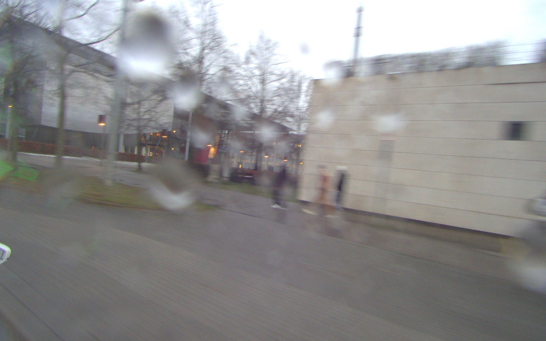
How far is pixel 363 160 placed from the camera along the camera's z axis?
1157 centimetres

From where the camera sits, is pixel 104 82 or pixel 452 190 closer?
pixel 452 190

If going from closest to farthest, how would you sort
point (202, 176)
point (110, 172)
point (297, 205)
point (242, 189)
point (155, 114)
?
1. point (110, 172)
2. point (297, 205)
3. point (242, 189)
4. point (155, 114)
5. point (202, 176)

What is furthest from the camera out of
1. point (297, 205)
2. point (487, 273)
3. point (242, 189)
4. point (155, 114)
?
point (155, 114)

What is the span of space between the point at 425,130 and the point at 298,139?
19767 millimetres

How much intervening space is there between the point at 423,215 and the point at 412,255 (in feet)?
4.80

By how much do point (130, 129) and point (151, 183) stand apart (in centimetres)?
820

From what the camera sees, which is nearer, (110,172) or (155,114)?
(110,172)

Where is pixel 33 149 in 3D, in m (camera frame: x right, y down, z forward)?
(-29.02, -3.36, 33.86)

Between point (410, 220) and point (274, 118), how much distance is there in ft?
52.5

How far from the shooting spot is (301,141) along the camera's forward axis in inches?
1175

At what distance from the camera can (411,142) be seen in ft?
35.0

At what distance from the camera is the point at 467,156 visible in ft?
32.0

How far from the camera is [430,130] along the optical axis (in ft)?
34.0

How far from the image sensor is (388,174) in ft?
36.2

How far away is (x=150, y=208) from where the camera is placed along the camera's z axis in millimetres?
7474

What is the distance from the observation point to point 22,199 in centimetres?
708

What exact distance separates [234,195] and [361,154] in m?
5.87

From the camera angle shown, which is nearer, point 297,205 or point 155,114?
point 297,205

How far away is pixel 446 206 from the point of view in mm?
10024

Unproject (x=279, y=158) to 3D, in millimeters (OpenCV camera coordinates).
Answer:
(517, -1714, 25347)

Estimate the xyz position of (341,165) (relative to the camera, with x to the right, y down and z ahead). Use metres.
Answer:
(2.91, -0.51, 12.06)

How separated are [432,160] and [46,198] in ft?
40.0
